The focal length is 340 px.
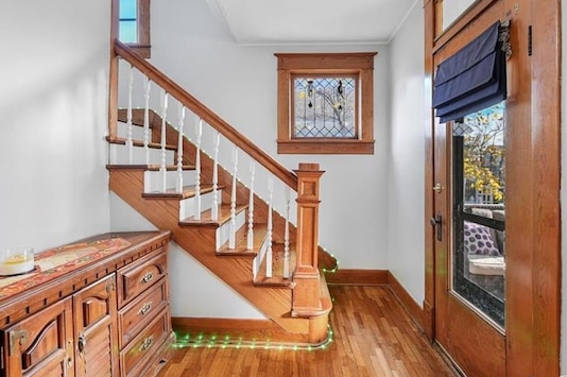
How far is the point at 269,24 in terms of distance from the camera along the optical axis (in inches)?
121

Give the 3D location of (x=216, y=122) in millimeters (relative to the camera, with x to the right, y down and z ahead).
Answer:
(-464, -455, 2378)

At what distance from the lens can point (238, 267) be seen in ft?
7.53

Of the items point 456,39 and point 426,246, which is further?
point 426,246

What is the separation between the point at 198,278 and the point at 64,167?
1.06 meters

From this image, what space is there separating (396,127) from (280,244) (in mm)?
1563

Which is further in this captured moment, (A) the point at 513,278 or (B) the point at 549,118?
(A) the point at 513,278

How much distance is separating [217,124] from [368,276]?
222 centimetres

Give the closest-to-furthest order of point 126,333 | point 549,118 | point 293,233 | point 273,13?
point 549,118 < point 126,333 < point 273,13 < point 293,233

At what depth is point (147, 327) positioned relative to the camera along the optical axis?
6.58 feet

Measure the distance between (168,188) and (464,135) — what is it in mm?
2179

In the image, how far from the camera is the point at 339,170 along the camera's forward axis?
3.54m

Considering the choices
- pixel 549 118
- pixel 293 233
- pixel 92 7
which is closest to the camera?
pixel 549 118

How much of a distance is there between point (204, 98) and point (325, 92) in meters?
1.27

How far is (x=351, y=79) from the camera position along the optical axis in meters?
3.61

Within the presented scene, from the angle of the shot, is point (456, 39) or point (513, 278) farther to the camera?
point (456, 39)

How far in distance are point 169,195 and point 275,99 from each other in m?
1.72

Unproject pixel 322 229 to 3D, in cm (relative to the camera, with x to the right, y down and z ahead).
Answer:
(41, 43, 359)

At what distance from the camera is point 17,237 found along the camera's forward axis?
1609 mm

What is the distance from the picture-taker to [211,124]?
238 cm

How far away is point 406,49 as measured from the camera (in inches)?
116

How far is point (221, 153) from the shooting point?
3526mm

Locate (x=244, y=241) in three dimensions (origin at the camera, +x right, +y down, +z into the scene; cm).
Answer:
(-29, 40, 262)
